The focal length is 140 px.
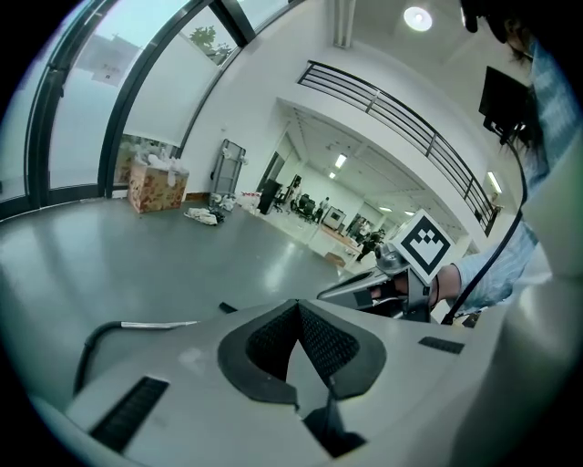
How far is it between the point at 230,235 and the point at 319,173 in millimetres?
5588

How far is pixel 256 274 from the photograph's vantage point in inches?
51.85

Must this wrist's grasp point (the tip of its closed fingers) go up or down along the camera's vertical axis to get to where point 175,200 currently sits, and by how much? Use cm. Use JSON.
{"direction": "up", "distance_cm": 48.5}

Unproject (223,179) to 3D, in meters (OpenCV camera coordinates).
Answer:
(-1.210, -0.950, 2.135)

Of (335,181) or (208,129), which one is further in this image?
(335,181)

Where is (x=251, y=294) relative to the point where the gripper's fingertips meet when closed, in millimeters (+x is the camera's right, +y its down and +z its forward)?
(-356, 443, 956)

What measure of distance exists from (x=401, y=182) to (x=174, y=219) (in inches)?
189.06

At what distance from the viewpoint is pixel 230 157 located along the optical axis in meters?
2.023

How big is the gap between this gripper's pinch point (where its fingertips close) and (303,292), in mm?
1440

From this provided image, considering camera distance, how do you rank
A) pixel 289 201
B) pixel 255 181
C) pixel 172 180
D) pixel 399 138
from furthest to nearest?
pixel 289 201 > pixel 255 181 > pixel 399 138 > pixel 172 180

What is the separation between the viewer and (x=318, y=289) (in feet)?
5.290

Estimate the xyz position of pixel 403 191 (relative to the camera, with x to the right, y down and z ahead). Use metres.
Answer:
(3.248, -1.262, 3.388)

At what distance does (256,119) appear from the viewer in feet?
6.886

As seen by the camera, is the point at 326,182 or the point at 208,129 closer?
the point at 208,129

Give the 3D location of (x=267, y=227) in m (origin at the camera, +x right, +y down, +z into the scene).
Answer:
(-0.510, -0.129, 2.612)

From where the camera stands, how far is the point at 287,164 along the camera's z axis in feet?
18.199

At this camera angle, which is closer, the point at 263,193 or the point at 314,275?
the point at 314,275

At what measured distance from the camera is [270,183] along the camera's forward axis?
3859mm

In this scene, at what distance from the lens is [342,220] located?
122.30 inches

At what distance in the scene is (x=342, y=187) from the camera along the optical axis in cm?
605.9

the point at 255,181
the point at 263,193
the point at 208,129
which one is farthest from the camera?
the point at 263,193

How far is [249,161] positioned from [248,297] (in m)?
2.791

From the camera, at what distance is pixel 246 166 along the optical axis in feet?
9.025

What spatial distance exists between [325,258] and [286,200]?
389.2cm

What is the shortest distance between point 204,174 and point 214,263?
1.564 meters

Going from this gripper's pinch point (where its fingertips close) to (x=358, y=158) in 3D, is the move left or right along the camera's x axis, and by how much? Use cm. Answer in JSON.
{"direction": "right", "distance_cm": 172.3}

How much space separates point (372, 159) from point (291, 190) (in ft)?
11.541
